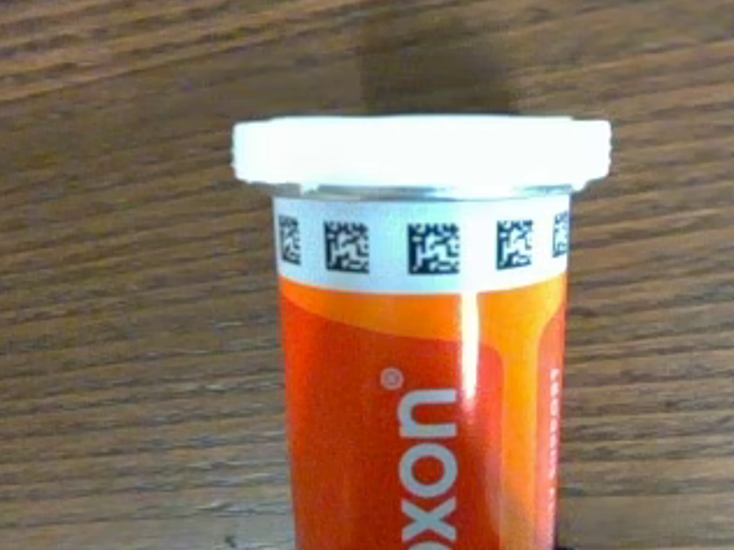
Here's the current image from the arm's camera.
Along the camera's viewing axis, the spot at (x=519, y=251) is sixty-four millimetres out.
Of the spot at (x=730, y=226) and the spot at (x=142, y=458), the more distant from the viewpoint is the spot at (x=142, y=458).
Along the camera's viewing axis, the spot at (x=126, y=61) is one hundred one millimetres out.
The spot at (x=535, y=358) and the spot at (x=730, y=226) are thirty-three millimetres apart.
